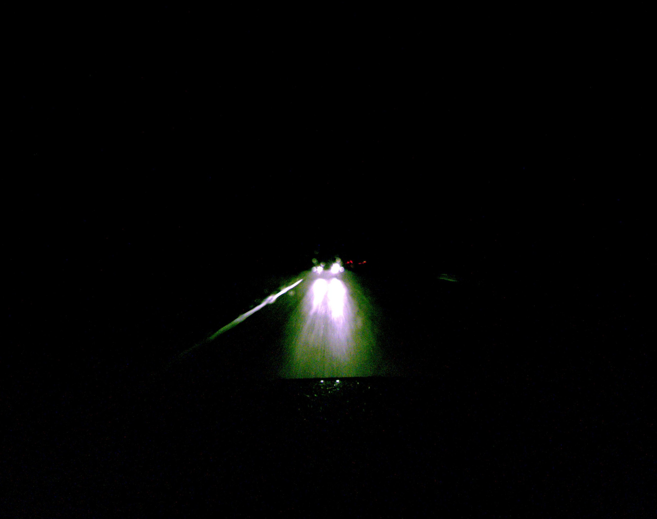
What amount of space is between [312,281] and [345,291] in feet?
21.5

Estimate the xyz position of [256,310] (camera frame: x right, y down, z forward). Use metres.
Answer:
(-2.42, 1.62, 7.65)

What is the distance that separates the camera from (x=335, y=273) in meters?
24.3

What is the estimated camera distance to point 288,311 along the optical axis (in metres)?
7.85

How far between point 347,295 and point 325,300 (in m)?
1.62

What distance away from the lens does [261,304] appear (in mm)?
8510

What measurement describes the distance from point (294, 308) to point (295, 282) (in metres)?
8.30

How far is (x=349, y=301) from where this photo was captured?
9289 millimetres

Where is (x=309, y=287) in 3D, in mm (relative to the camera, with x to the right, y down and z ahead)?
(-1270, 1595, 14671)

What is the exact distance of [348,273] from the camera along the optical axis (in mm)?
27699

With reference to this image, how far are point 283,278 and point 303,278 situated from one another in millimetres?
2430

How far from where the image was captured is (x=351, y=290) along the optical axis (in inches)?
500

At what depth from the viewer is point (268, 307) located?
8680mm

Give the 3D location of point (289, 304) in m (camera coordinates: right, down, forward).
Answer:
(-1.57, 1.65, 9.07)

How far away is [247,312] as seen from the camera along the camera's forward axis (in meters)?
7.07

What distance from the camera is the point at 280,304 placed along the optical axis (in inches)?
361

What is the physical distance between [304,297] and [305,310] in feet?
8.80
